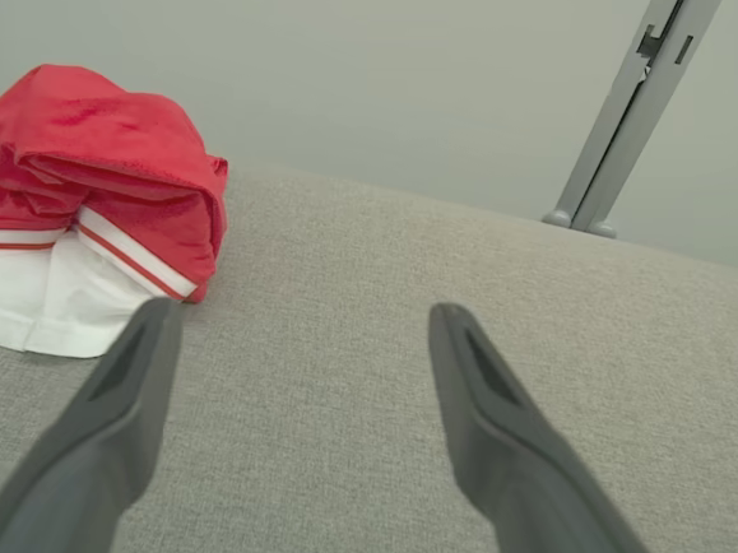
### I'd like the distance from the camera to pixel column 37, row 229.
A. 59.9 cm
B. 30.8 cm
B

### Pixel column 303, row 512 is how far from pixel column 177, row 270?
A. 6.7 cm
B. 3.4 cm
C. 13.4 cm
C

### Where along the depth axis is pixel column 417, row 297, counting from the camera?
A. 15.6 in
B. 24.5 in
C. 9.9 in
A

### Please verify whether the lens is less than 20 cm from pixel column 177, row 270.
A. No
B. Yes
A

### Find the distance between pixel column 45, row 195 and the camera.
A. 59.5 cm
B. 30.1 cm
B

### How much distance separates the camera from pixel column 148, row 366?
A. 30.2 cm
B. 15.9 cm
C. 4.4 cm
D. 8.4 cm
D

